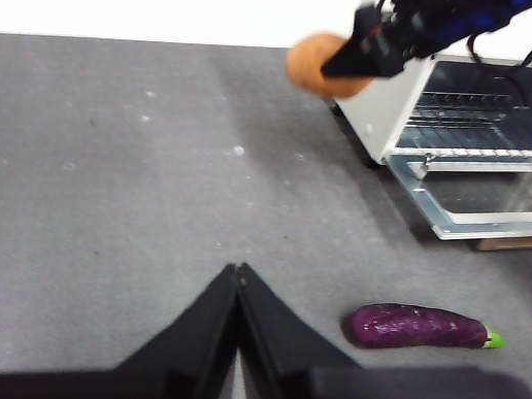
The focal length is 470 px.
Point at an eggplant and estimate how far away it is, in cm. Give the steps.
Location: (414, 326)
Edge pixels: (341, 326), (487, 326)
Span in the image = 487 - 341 = 146 px
Actual span: about 14.5 cm
Distance = focal length * actual span / span in the image = 470 * 14.5 / 146 = 46.7 cm
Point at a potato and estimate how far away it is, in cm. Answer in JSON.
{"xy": [322, 62], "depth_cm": 48.3}
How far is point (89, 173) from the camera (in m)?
0.58
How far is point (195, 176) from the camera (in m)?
0.61
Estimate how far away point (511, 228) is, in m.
0.57
